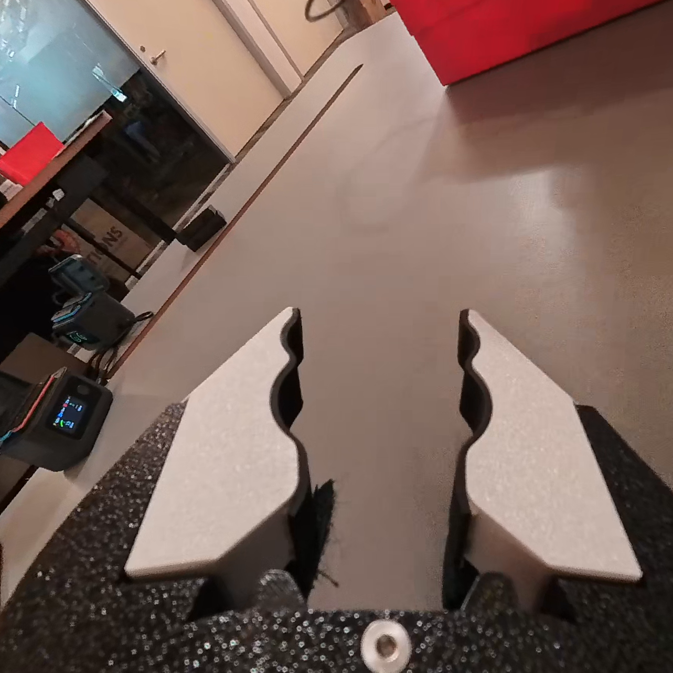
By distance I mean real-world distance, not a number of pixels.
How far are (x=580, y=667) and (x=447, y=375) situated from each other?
0.154 metres

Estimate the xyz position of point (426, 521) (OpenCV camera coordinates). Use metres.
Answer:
(0.036, 0.072, 0.158)

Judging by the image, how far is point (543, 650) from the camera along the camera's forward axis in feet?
0.149

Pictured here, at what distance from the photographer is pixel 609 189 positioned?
19.8 cm

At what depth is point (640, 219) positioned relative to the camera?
177 millimetres

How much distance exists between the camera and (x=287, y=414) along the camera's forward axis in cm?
10.5

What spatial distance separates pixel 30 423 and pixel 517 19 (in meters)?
0.489

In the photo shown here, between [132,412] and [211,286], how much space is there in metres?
0.143

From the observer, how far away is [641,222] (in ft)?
0.578

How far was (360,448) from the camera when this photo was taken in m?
0.200

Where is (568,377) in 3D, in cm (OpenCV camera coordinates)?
(9.2, 1.7, 15.5)

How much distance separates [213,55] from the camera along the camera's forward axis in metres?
3.983

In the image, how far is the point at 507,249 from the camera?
0.717ft

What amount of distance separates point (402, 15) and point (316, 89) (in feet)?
1.234

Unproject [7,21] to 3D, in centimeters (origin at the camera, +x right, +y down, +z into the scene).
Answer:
(-215.0, -208.4, 318.9)

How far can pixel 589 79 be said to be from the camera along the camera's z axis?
26.3 centimetres
